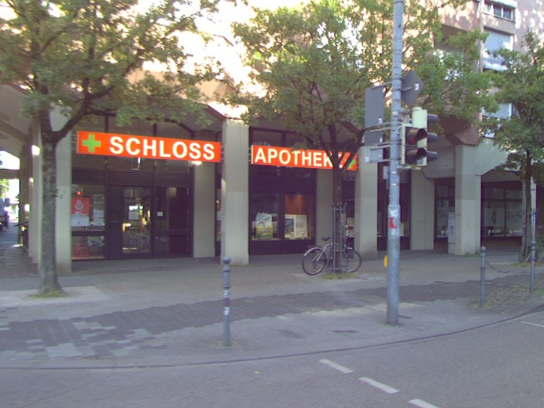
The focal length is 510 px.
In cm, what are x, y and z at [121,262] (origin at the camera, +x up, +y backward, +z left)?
(-163, -1456, 432)

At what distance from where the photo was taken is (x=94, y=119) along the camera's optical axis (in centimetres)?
1016

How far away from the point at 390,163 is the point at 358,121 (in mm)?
2408

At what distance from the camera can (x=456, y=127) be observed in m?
18.9

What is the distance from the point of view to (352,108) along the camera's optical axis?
10.0 meters

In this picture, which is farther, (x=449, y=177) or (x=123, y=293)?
(x=449, y=177)

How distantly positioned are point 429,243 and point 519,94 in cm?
797

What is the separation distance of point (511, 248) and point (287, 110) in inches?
608

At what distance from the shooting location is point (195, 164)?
1719 cm

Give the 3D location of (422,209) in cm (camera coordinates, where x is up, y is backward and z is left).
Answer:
(-21, -2205, -657)

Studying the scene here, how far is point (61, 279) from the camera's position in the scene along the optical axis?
1128 cm

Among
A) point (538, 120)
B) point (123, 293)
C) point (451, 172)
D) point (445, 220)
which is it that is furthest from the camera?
point (445, 220)

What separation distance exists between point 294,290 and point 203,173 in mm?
8050

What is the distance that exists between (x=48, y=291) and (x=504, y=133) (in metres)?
13.0

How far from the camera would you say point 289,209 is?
19685mm

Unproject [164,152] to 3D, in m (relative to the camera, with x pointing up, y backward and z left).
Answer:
(1.34, -13.95, 2.96)

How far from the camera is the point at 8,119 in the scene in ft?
57.5

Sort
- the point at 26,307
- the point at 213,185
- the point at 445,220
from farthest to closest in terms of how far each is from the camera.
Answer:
1. the point at 445,220
2. the point at 213,185
3. the point at 26,307

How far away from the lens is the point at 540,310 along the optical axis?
8641 millimetres

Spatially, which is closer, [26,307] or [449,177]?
[26,307]

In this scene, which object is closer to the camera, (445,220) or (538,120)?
(538,120)

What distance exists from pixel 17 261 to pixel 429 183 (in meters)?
16.3

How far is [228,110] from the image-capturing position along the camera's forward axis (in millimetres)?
14739
